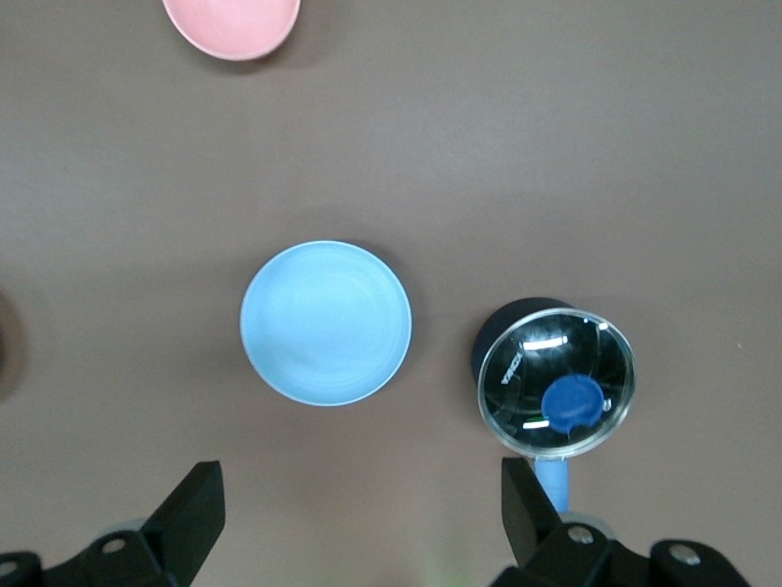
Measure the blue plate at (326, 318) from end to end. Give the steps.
Real span: about 20.3 cm
Opposite edges: (240, 323), (411, 323)
Span in pixels = 411 - 240 = 171 px
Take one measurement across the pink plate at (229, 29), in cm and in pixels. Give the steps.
Real span: about 11.4 cm
Opposite edges: (179, 30), (290, 30)
Span in pixels = 290 - 179 = 111 px
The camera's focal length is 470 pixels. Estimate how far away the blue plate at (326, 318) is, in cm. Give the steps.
Distance from the camera = focal length * real span / span in pixels = 470 * 20.3 / 171 = 55.8 cm
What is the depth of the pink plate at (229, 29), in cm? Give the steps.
Distance from the camera = focal length * real span / span in pixels = 470 * 11.4 / 111 = 48.3 cm
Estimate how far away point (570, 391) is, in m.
0.48
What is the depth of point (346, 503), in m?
0.63
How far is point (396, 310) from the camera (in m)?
0.57
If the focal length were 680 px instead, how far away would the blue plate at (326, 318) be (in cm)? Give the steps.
Distance from the camera = focal length * real span / span in pixels = 680 * 20.3 / 171 = 80.7 cm
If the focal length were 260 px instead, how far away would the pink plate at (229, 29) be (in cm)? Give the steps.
Distance from the camera = focal length * real span / span in pixels = 260 * 11.4 / 111 = 26.7 cm
